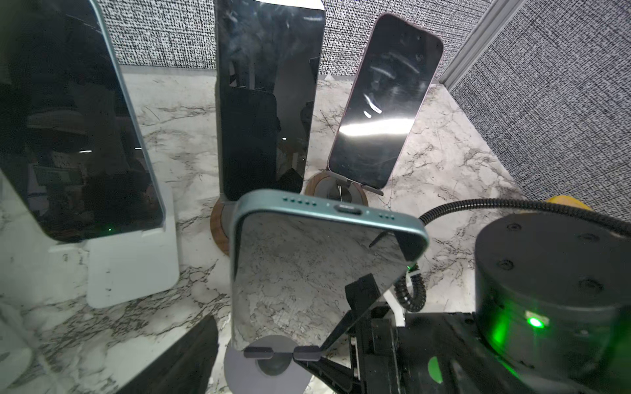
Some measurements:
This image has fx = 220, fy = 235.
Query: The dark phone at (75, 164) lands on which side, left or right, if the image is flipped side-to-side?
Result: Right.
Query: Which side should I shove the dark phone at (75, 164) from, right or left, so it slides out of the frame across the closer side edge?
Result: Right.
